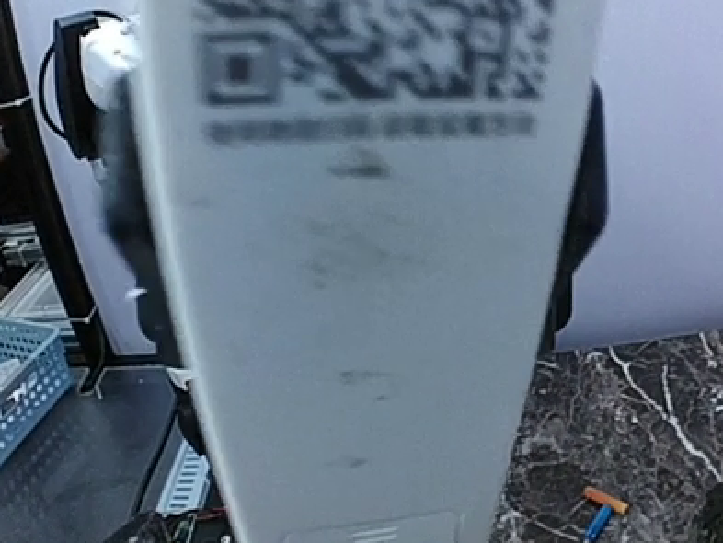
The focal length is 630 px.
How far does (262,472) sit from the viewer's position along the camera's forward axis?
0.234 ft

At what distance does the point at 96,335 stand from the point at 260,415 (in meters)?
0.785

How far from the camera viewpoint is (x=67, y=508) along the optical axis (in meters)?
0.577

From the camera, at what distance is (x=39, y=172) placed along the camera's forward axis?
668 mm

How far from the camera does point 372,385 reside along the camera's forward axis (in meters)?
0.065

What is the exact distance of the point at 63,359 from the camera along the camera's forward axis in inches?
29.13

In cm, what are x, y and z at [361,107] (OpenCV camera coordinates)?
(0.0, -1.3, 4.8)

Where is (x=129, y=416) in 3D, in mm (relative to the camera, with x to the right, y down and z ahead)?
(-273, 171, 697)

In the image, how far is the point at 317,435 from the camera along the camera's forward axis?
0.069m

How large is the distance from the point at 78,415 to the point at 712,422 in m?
0.716

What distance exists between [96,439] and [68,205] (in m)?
0.276

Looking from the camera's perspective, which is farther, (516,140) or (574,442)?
(574,442)

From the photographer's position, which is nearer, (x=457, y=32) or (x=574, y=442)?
(x=457, y=32)

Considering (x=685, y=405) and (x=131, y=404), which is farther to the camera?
(x=131, y=404)

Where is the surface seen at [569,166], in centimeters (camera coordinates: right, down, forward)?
(1.8, -0.9, 5.3)

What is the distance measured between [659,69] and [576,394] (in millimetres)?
360

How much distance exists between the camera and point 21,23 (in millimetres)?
599

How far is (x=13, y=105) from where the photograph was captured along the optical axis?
0.623 meters

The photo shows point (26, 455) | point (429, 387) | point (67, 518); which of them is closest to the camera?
point (429, 387)

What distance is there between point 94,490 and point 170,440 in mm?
101

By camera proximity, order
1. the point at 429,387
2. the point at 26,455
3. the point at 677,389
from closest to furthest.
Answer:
the point at 429,387 → the point at 677,389 → the point at 26,455

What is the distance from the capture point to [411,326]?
61mm

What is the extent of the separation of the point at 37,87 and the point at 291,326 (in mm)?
710
